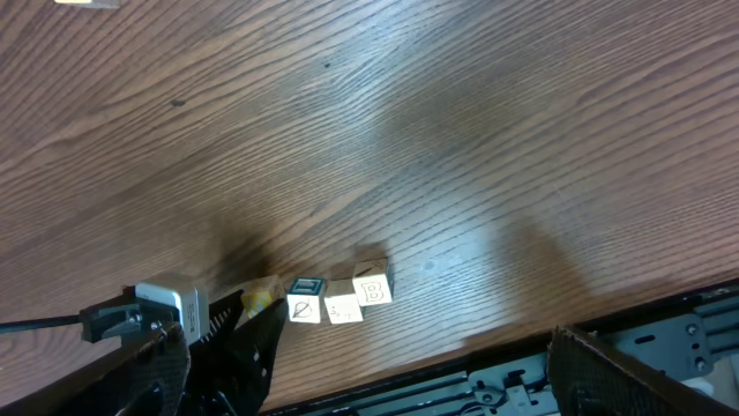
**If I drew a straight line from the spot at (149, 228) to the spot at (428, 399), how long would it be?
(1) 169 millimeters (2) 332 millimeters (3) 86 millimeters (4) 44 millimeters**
2

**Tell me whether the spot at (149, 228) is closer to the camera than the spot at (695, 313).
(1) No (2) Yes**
1

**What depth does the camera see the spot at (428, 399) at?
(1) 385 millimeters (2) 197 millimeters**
1

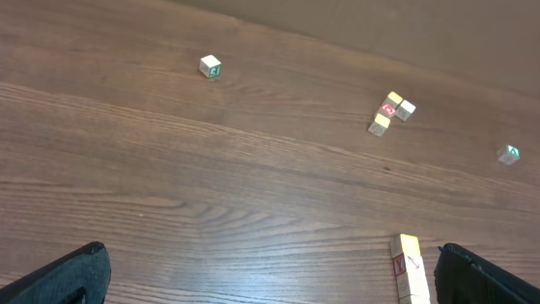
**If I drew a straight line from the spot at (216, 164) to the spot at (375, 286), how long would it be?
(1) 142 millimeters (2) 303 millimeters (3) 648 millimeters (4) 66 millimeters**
2

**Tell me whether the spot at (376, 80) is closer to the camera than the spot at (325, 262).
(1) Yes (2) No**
2

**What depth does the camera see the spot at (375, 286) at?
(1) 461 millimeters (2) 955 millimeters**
1

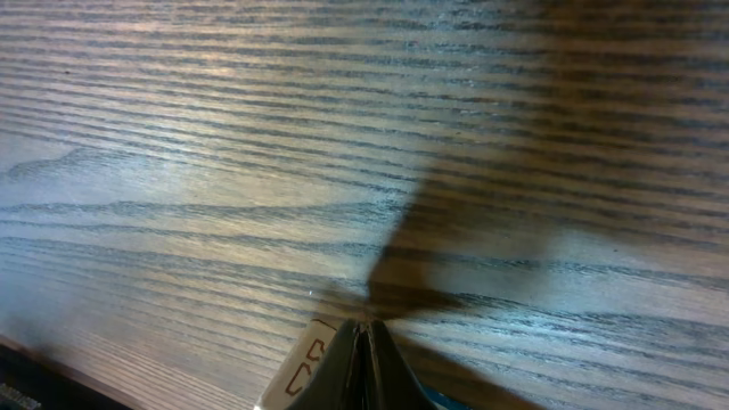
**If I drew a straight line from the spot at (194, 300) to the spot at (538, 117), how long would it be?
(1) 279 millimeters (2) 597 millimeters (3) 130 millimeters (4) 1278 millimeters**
3

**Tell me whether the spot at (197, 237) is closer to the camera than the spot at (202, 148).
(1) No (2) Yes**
1

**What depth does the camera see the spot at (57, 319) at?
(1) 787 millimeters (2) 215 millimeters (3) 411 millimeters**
2

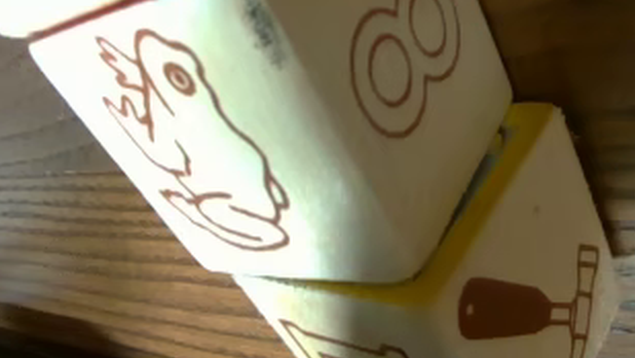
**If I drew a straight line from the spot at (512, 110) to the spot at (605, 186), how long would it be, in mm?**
16 millimeters

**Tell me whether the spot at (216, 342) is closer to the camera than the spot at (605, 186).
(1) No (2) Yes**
1

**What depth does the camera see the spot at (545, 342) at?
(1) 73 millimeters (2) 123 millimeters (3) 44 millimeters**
1

